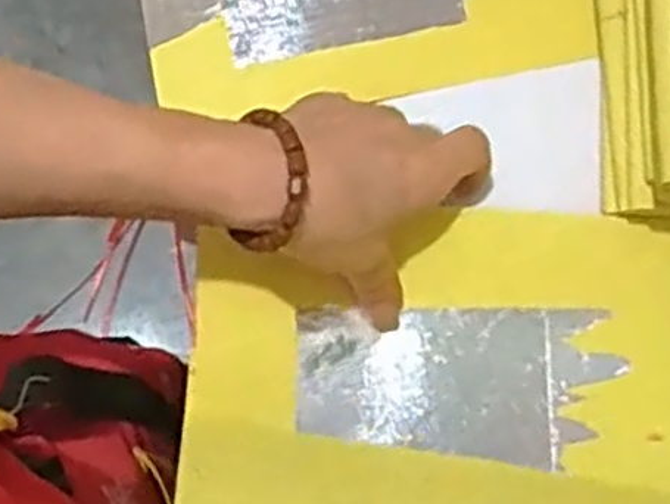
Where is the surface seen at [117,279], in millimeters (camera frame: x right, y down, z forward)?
(-290, 36, 1358)

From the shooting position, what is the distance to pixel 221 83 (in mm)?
494

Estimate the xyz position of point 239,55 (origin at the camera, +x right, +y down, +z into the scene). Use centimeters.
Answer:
(-4.6, -9.4, 49.8)

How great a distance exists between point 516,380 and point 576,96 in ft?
0.47

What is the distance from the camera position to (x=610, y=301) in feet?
1.56

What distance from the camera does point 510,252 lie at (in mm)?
478

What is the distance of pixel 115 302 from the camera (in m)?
1.36

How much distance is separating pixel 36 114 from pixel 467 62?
22.4cm

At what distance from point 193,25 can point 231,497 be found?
0.25m

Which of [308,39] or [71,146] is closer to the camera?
[71,146]

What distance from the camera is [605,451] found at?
18.37 inches

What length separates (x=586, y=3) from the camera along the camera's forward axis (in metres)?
0.51

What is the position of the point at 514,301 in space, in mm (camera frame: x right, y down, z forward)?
(82, 23, 477)

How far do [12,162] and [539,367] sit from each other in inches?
9.87

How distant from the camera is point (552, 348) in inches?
18.69

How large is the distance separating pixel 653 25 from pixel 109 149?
0.24 meters

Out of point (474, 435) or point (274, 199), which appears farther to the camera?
point (474, 435)

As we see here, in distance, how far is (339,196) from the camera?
399mm

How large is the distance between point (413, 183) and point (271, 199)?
65mm

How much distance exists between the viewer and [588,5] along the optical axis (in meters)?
0.51

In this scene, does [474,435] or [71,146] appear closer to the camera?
[71,146]
